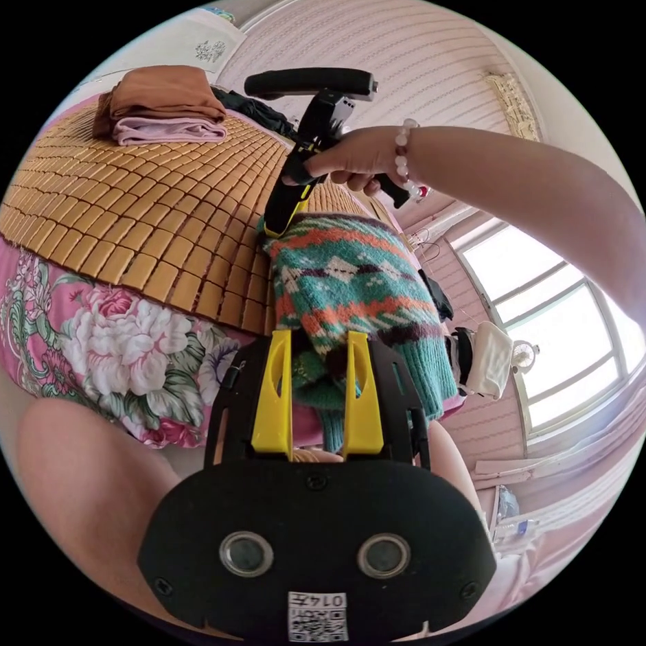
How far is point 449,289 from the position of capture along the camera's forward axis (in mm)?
1542

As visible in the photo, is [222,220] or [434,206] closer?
[222,220]

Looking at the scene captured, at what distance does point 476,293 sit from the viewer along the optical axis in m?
1.35

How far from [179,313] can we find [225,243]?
0.10m

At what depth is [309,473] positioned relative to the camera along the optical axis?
0.05 m

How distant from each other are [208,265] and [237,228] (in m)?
0.07

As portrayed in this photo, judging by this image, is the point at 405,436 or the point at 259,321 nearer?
the point at 405,436

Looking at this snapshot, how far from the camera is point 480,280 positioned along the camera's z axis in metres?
1.47

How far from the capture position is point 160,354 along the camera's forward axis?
0.11 meters

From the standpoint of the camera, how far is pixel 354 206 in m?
0.70

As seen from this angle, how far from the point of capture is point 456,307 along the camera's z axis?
145.4 centimetres

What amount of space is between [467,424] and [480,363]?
0.99 meters

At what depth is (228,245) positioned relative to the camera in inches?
7.42

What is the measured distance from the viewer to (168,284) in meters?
0.12

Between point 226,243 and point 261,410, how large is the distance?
0.614ft

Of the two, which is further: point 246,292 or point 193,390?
point 246,292

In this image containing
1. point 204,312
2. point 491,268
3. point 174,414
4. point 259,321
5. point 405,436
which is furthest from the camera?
point 491,268

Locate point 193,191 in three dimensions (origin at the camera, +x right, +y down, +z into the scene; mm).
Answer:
(-156, -160, 171)

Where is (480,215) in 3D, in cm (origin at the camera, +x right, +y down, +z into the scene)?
(158.3, -110.5, 137.3)

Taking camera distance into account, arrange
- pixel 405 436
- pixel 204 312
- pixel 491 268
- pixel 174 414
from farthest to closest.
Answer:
pixel 491 268
pixel 204 312
pixel 174 414
pixel 405 436

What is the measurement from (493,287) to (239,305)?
206.7 cm

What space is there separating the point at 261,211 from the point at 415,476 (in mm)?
322

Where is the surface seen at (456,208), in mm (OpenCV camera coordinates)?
(1303, -1141, 1437)
